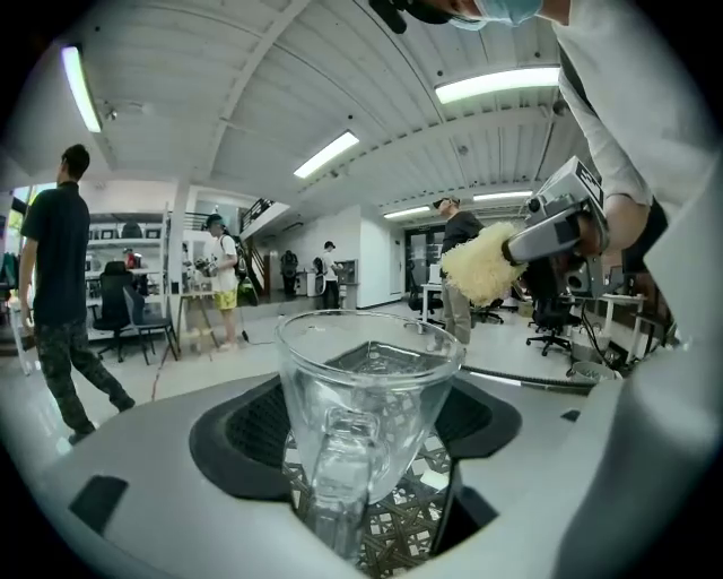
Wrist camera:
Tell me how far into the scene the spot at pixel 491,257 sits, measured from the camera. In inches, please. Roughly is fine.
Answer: 5
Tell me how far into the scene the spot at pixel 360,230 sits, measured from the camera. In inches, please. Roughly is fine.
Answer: 160
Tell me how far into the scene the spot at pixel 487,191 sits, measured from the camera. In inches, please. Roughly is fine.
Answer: 112
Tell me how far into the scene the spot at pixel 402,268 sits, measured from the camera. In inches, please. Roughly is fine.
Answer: 228
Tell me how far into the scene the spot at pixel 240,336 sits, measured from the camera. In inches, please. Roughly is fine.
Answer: 85
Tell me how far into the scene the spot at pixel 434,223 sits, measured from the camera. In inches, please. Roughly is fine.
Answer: 194
